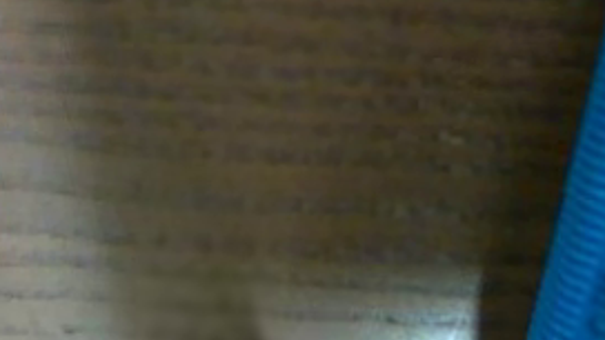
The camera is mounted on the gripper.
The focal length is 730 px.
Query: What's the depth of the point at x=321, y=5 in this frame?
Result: 3.1 inches
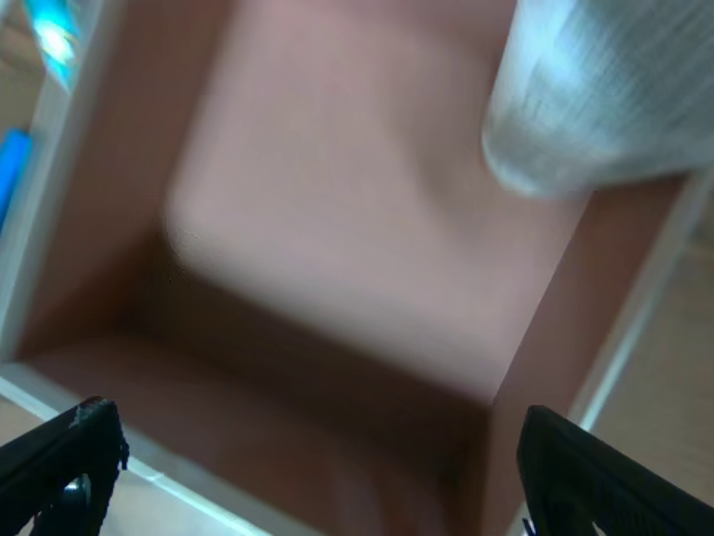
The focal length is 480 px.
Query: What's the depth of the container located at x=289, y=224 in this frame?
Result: 9.0 inches
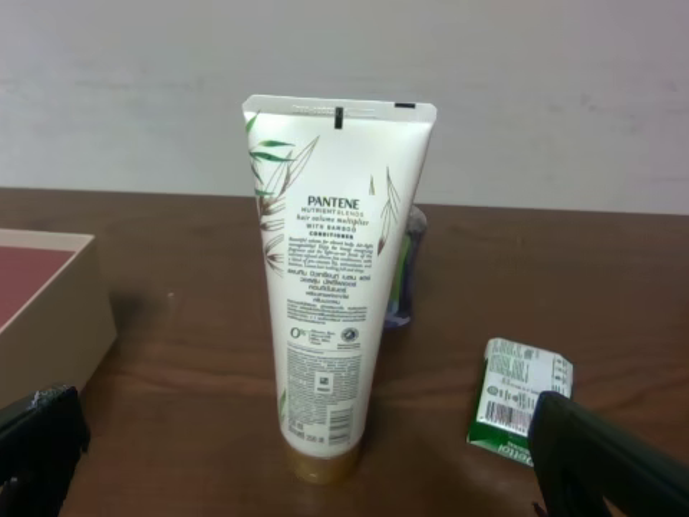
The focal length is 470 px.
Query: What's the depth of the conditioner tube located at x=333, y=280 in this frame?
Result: 8.1 inches
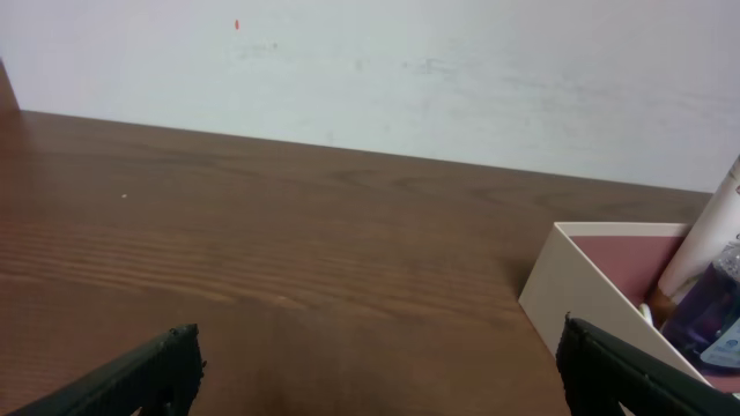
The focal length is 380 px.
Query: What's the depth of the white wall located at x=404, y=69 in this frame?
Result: 21.9 inches
